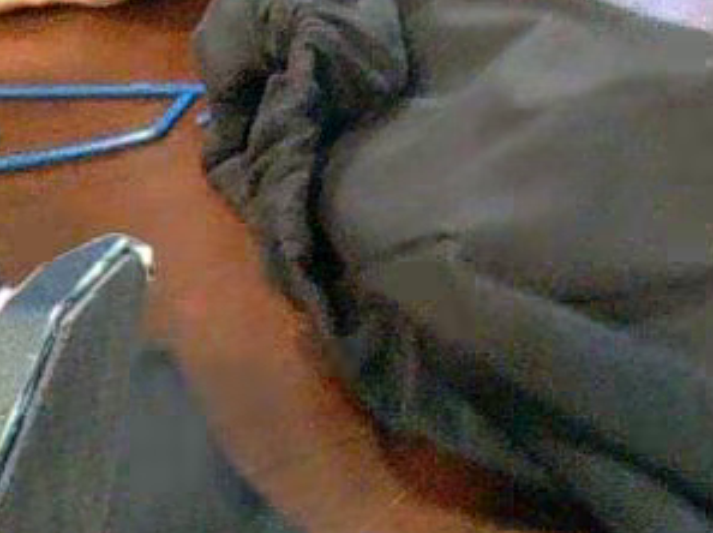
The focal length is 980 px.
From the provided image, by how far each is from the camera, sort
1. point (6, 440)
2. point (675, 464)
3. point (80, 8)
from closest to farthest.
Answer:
point (6, 440), point (675, 464), point (80, 8)

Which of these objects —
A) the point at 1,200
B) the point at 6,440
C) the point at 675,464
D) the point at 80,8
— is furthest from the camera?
the point at 80,8

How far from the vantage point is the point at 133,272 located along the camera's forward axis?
10.5cm

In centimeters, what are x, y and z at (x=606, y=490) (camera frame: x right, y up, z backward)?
(5.8, -5.2, -23.6)

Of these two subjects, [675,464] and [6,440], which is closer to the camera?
[6,440]

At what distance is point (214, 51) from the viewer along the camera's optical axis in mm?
399

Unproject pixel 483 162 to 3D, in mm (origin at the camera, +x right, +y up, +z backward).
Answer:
(37, 30, -281)

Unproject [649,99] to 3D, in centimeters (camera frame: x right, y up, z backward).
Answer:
(8.3, 4.7, -27.3)

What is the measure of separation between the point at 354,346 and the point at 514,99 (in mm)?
90

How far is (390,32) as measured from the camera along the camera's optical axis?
1.220ft

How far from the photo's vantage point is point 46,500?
0.264ft

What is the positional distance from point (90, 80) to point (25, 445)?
0.536 metres

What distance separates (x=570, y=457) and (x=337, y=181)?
0.372 ft

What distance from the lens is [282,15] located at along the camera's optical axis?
36.0 cm

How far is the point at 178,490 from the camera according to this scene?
0.225 m

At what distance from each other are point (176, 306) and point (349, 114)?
10.3 centimetres

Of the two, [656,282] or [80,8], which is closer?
[656,282]

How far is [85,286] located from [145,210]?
361 mm

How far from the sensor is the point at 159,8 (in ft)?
2.107

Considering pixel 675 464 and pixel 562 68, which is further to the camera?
pixel 562 68

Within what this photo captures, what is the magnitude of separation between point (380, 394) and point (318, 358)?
52 mm

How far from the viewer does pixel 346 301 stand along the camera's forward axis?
0.298 meters

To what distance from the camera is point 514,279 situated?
25.0 centimetres
